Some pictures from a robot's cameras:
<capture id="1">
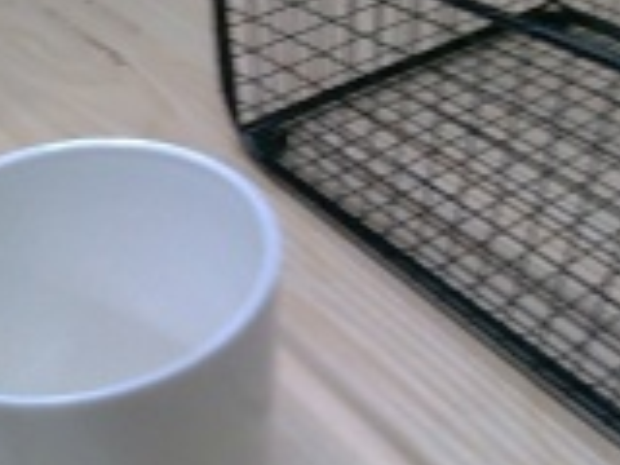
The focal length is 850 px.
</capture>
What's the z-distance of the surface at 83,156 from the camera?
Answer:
6.8 in
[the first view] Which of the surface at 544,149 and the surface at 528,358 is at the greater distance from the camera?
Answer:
The surface at 544,149
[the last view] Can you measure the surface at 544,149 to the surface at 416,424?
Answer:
6.2 in
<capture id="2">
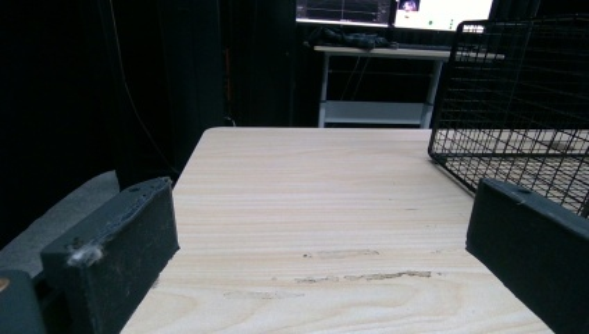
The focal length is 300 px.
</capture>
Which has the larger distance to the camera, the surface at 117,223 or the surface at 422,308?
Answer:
The surface at 422,308
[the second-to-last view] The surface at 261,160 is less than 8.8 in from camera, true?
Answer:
Nope
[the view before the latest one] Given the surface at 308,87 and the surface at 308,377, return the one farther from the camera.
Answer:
The surface at 308,87
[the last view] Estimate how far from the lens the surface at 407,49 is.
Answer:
71.6 in
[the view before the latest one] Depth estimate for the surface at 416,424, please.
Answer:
9.7 in
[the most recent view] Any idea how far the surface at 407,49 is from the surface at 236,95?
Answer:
43.1 in
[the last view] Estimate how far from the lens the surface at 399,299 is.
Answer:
7.4 in
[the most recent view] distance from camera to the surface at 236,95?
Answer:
76.5 in
